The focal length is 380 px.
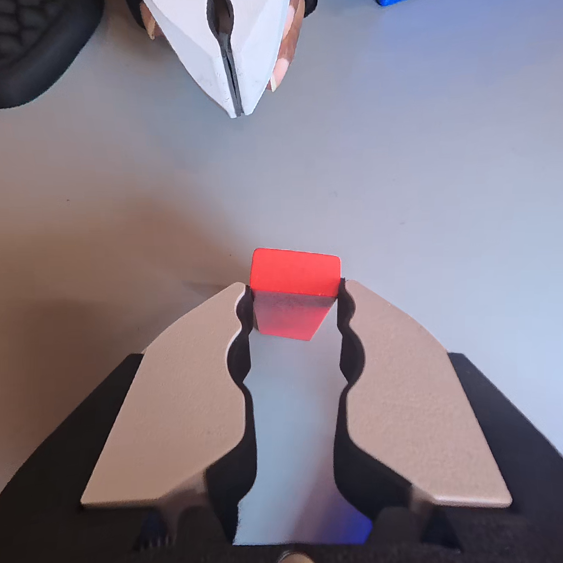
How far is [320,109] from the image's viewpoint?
252 mm

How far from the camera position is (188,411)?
0.254 ft

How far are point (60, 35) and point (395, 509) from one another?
0.315 metres

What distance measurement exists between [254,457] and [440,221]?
0.196m

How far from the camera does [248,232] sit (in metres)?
0.230

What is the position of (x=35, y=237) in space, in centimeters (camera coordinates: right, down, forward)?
(-14.4, -2.4, 23.4)

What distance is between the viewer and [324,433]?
0.195 metres

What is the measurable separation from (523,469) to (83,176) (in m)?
0.262

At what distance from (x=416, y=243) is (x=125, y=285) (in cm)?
17.0

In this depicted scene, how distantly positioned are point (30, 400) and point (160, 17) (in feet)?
0.641

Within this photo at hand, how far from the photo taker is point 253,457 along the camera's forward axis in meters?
0.073

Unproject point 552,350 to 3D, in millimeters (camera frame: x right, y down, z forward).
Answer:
(150, 39, 201)

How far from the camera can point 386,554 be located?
0.158 feet

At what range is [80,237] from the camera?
23.3 centimetres

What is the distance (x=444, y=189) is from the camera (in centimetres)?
23.2

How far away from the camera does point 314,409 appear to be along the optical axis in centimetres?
19.9

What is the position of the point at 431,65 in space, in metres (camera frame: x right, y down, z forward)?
(0.099, -0.140, 0.258)
